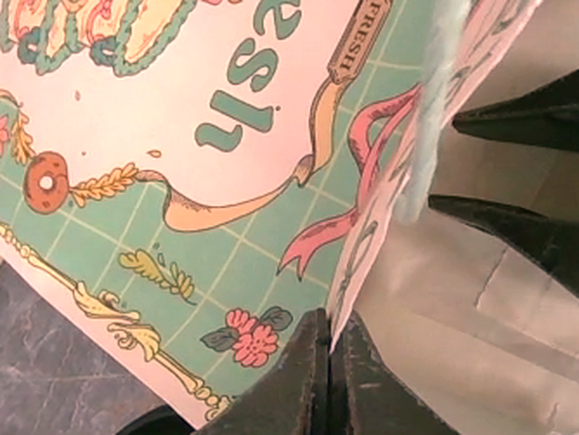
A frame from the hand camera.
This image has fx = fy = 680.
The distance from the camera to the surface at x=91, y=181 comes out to 20.7 centimetres.
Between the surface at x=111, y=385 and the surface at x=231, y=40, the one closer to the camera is the surface at x=231, y=40.
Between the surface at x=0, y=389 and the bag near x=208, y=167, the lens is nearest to the bag near x=208, y=167.
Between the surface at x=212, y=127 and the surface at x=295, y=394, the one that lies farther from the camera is the surface at x=212, y=127.
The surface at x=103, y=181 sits 20.5 centimetres from the camera.
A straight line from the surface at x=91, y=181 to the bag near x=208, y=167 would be 4.1 centimetres long.
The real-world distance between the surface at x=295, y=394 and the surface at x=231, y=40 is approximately 11.7 centimetres.
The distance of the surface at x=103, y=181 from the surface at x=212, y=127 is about 4.0 centimetres.
